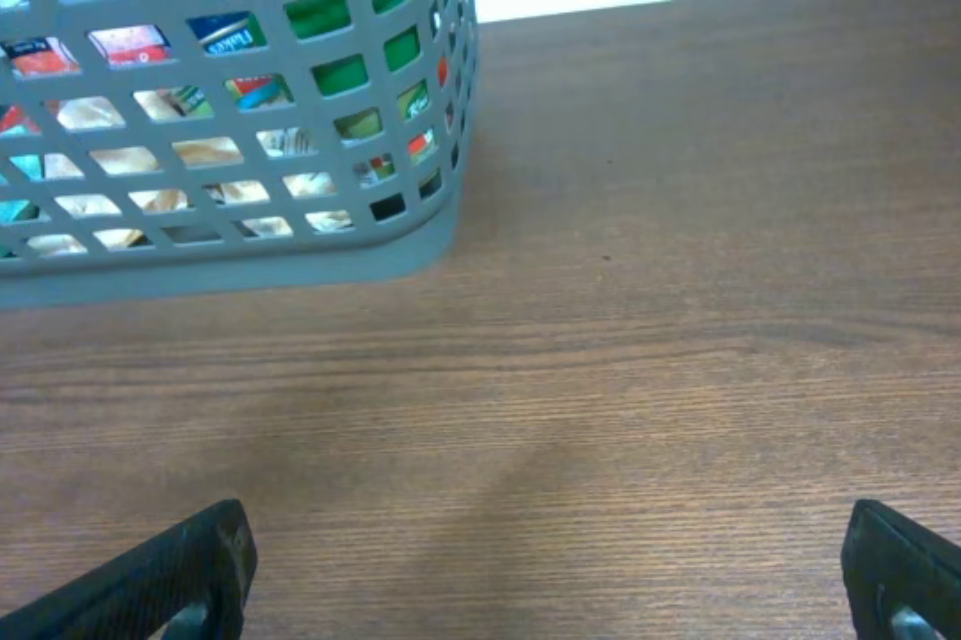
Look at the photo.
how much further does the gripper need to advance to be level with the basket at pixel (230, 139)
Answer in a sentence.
The approach-axis offset between the TCP and the basket at pixel (230, 139) is 17.6 centimetres.
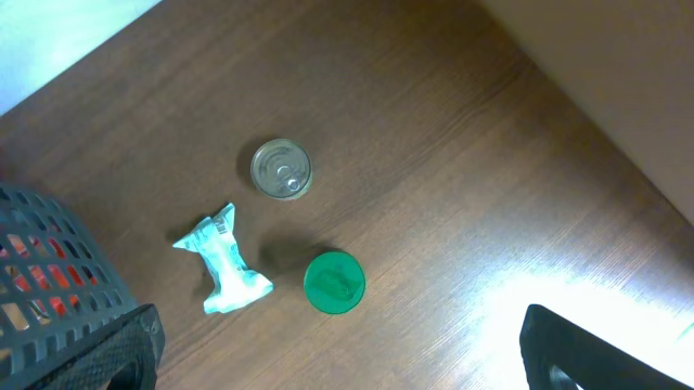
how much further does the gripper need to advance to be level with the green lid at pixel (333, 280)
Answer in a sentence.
The approach-axis offset between the TCP and the green lid at pixel (333, 280) is 22.8 centimetres.
